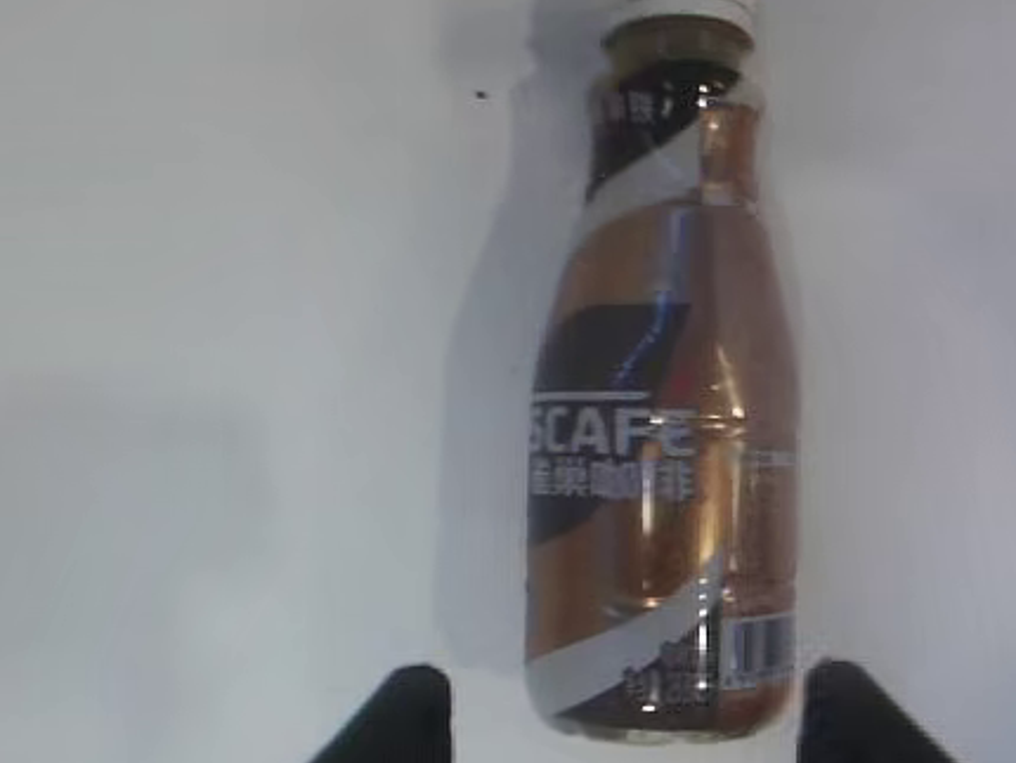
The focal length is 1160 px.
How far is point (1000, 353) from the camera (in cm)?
28.6
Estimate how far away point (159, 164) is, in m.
0.28
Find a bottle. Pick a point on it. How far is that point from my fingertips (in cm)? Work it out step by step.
Where the fingertips would meet: at (627, 747), depth ≈ 12.0 cm
Bottle: at (665, 395), depth ≈ 22.5 cm
Ahead = object depth − fingertip depth = 22.5 − 12.0 = 10.5 cm
Right of the fingertips ≈ 0.9 cm
Down from the fingertips ≈ -4.1 cm
Total distance = √(ahead² + right² + down²) = √(10.5² + 0.9² + (-4.1)²) = 11.3 cm
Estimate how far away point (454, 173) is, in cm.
27.9
